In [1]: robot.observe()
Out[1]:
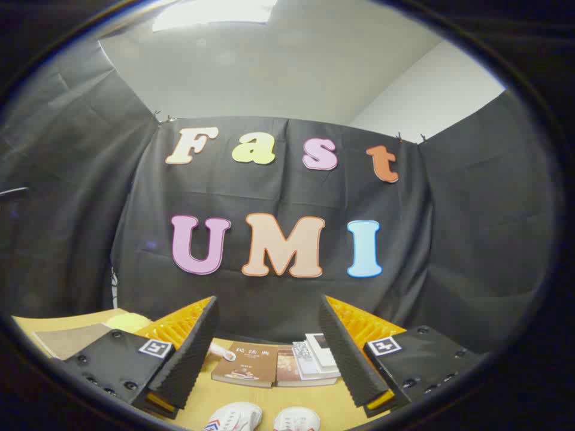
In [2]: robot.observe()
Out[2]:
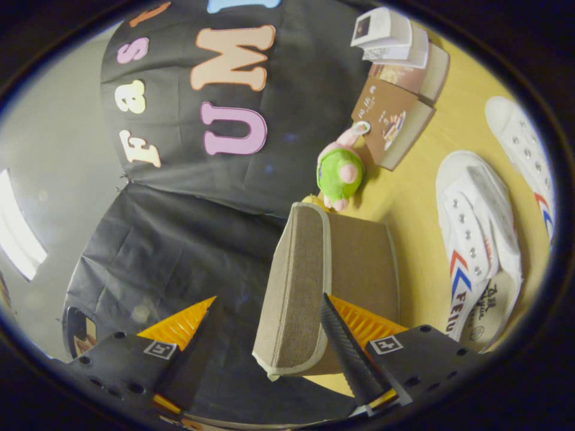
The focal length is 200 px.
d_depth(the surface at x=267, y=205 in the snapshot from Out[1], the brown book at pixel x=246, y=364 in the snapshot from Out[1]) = 59.1 centimetres
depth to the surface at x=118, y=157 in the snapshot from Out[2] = 101.2 centimetres
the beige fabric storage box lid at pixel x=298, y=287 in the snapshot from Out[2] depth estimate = 18.7 centimetres
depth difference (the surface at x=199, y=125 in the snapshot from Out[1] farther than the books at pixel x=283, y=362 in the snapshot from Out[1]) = 75.8 centimetres
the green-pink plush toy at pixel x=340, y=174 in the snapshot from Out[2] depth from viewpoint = 39.2 centimetres
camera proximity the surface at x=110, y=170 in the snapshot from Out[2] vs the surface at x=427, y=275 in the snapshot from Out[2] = the surface at x=427, y=275 in the snapshot from Out[2]
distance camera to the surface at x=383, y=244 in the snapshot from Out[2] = 27.2 centimetres
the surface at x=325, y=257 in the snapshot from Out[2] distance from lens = 22.0 centimetres
